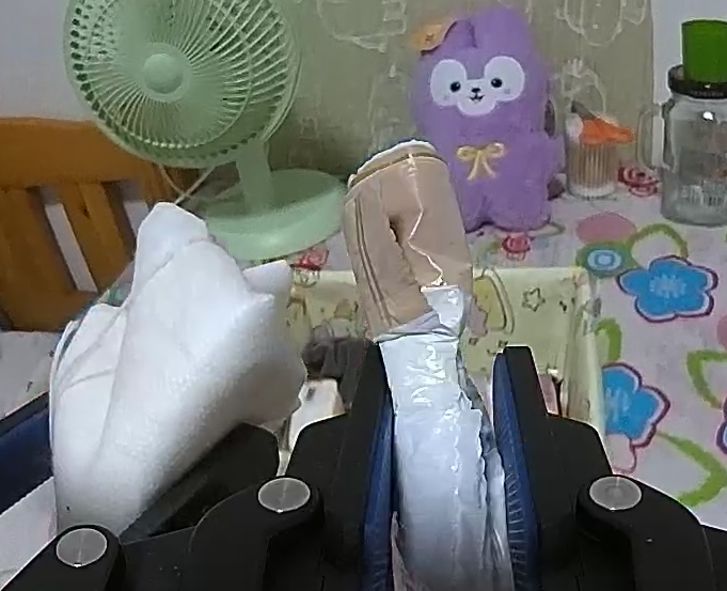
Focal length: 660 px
1. point (x=525, y=471) vs point (x=250, y=53), which is further away
Point (x=250, y=53).
2. Is point (x=549, y=100) or point (x=525, y=436) the nearer one?
Point (x=525, y=436).
3. Work out how far point (x=524, y=112) is from the camera's viewpoint.
585 millimeters.
4. Depth estimate for point (x=17, y=372), please.
700 millimeters.
5. How far would I have to move to get from point (x=525, y=471) to point (x=549, y=100) in a straight line?
652 millimeters.
6. Camera distance of point (x=701, y=191)?
534 millimeters.
7. What's the straight distance from point (x=701, y=191) over to point (x=250, y=53)?
413 millimeters.
